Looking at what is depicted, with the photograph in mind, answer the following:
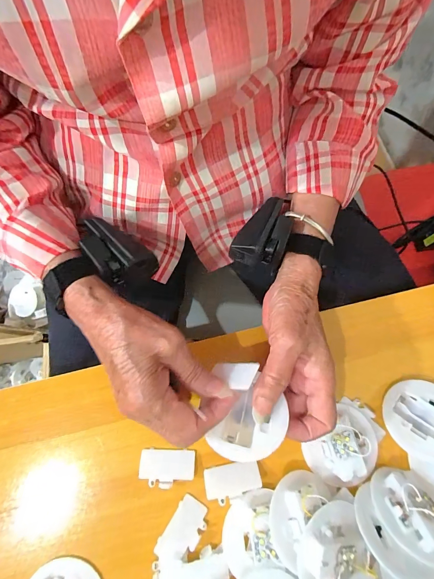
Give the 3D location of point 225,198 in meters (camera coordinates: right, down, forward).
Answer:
(0.009, -0.089, 0.290)

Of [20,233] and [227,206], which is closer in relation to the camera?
[20,233]

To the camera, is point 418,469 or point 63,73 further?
point 418,469

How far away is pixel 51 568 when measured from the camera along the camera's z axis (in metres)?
0.24

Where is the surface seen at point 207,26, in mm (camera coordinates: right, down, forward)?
(-5, -136, 153)

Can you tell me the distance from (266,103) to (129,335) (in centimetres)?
22.5

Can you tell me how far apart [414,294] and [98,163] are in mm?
336

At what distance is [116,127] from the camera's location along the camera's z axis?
22.9 cm

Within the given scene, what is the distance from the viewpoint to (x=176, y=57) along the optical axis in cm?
16.0

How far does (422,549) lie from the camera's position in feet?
0.70

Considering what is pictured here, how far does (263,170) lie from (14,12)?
0.21m

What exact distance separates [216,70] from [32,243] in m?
0.18

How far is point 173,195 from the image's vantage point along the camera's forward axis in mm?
263

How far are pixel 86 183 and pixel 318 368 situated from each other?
257 millimetres

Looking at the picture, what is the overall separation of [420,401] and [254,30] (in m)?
0.31

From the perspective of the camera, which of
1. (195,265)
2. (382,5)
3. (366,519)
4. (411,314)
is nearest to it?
(382,5)

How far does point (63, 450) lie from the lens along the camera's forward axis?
0.888 feet

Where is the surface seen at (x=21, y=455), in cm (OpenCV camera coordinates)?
(-17.6, 14.9, 26.7)

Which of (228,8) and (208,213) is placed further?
(208,213)

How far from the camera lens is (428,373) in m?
0.29

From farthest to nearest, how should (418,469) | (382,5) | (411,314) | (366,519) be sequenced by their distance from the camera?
(411,314)
(418,469)
(366,519)
(382,5)

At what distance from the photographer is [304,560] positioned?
0.21 meters

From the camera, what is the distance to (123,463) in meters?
0.27
